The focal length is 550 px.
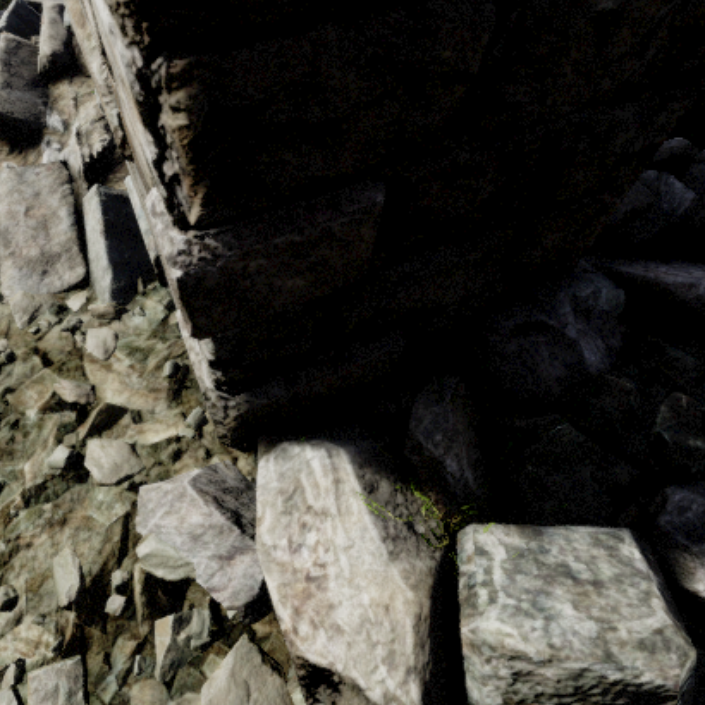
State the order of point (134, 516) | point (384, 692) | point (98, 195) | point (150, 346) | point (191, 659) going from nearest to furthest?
1. point (384, 692)
2. point (191, 659)
3. point (134, 516)
4. point (150, 346)
5. point (98, 195)

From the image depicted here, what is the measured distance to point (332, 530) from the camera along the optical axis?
147 cm

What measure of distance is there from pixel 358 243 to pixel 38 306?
6.07 feet

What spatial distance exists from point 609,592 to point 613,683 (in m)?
0.17

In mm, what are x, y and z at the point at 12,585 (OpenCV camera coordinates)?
(-1021, 690, 1604)

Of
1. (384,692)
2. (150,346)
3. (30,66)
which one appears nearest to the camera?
(384,692)

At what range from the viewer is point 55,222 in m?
2.49

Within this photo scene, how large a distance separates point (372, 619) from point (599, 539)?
0.57 metres

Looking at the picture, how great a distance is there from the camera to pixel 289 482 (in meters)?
1.58

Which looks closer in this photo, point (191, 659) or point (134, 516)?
point (191, 659)

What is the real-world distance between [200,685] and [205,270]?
1189 mm

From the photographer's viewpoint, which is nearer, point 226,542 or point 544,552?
point 544,552

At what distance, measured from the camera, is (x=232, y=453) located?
1987mm

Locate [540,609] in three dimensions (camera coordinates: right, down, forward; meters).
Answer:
(0.39, 0.54, 1.26)

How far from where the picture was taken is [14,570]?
1656 mm

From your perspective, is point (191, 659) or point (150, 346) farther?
point (150, 346)

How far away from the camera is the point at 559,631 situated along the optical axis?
122 centimetres

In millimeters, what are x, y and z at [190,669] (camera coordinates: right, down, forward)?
(-459, 867, 1553)

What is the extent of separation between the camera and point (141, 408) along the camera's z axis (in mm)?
2067

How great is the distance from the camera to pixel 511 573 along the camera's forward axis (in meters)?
1.35

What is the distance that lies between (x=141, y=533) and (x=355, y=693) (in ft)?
2.67

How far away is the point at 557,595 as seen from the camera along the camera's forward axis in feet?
4.23

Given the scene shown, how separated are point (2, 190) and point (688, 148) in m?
3.31
